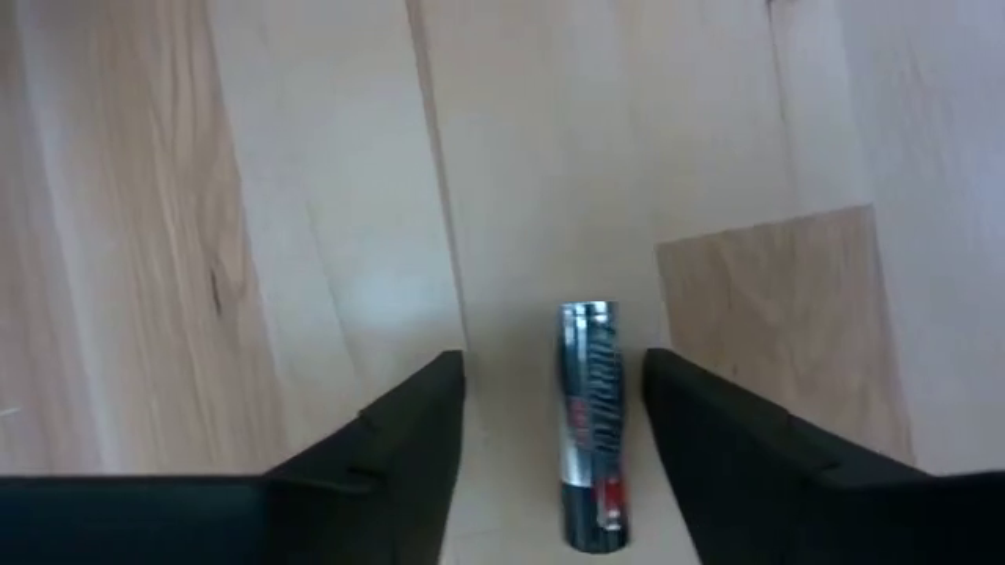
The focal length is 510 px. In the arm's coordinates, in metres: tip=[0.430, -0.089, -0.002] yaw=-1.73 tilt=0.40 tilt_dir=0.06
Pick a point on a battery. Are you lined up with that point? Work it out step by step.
Battery: at (591, 368)
Spot straight below the gripper: (554, 375)
Error right in the picture ≈ 0.006 m
Error up in the picture ≈ 0.004 m
Picture right, in the arm's axes = (cos(yaw), sin(yaw)) = (cos(-1.73), sin(-1.73)) = (-0.159, -0.987)
Picture up, in the arm's axes = (-sin(yaw), cos(yaw)) = (0.987, -0.159)
Move = error right × picture right + error up × picture up = 0.006 × (-0.159, -0.987) + 0.004 × (0.987, -0.159) = (0.003, -0.007) m
Goal = tip + move = (0.430, -0.089) + (0.003, -0.007) = (0.433, -0.096) m
Length of the move = √(0.003² + (-0.007)²) = 0.008 m
Lined up (within 0.02 m)? 0.008 < 0.02, so yes
